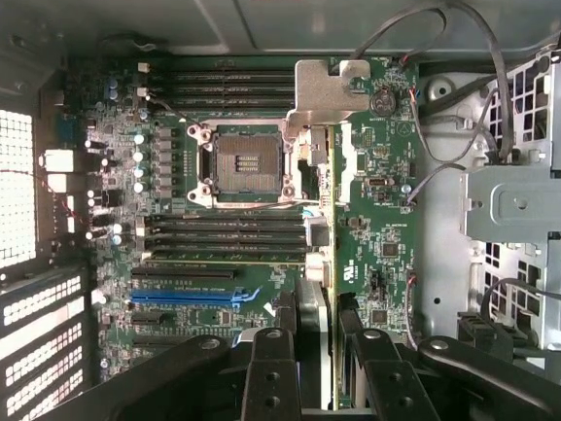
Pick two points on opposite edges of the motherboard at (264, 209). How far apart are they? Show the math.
Actual span ≈ 26.8 cm
Edge pixels: (88, 220), (405, 202)
Apparent span = sqrt((405 - 88)^2 + (220 - 202)^2) = 318 px
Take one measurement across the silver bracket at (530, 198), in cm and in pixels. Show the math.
Actual span ≈ 4.9 cm
Edge pixels: (530, 166), (530, 242)
Apparent span = 242 - 166 = 76 px
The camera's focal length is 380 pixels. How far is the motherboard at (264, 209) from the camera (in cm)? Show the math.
Depth = focal length * actual span / apparent span = 380 * 26.8 / 318 = 32.0 cm
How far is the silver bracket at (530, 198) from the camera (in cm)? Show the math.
Depth = focal length * actual span / apparent span = 380 * 4.9 / 76 = 24.5 cm
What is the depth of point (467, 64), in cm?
33.0
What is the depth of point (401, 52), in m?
0.313
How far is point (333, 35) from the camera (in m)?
0.283
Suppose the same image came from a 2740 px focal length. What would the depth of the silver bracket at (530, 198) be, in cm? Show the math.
Depth = focal length * actual span / apparent span = 2740 * 4.9 / 76 = 176.7 cm
